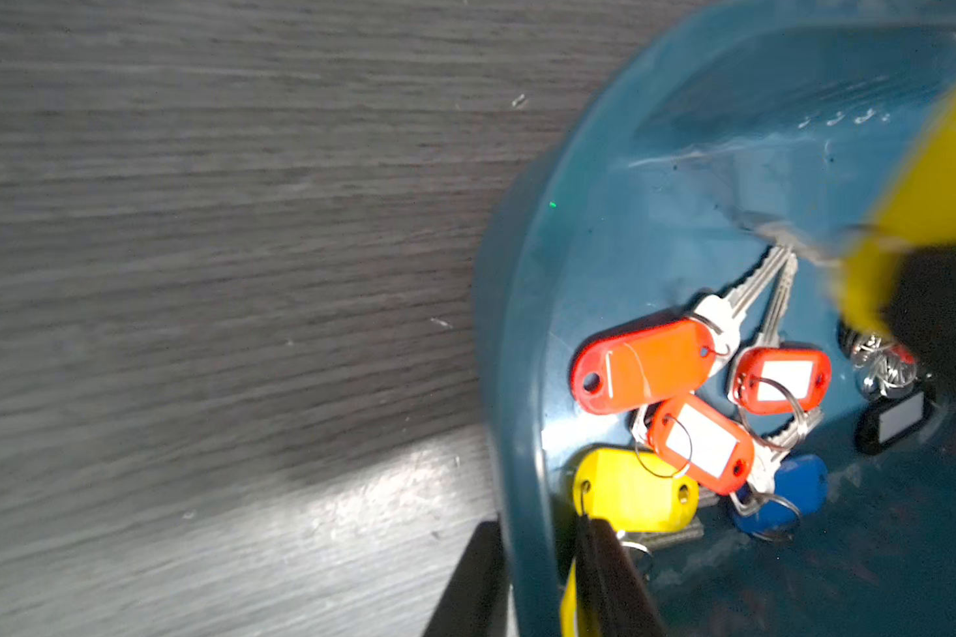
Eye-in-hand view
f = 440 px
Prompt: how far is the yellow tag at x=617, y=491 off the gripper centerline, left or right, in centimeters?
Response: right by 2.5

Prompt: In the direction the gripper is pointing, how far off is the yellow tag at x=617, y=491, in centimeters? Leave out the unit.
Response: 2.8

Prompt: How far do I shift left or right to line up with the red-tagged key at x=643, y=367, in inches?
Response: right by 1.3

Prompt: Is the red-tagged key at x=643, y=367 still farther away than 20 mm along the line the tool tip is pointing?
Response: yes

